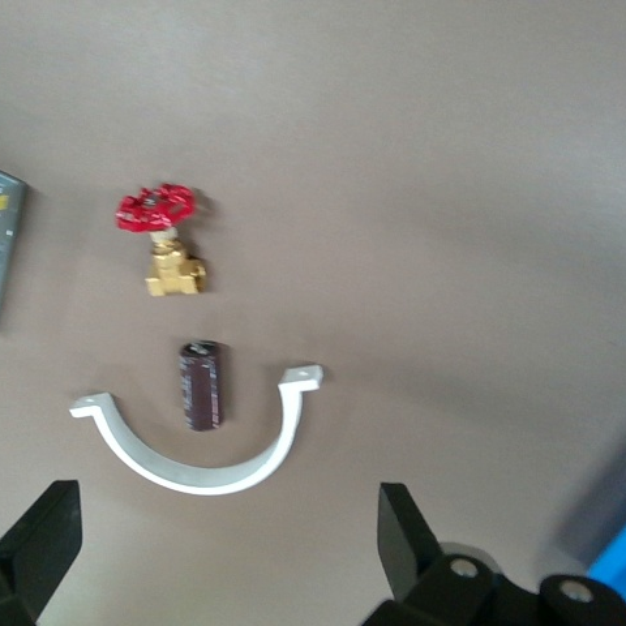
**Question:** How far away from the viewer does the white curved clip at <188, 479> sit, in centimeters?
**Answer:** Maybe 41.1 cm.

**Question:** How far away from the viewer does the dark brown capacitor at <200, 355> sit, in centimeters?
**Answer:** Maybe 36.4 cm.

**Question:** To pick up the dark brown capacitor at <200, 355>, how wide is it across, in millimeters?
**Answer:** I'd put it at 28 mm.

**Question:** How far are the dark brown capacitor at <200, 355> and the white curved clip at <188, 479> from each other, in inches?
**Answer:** approx 4.6 in

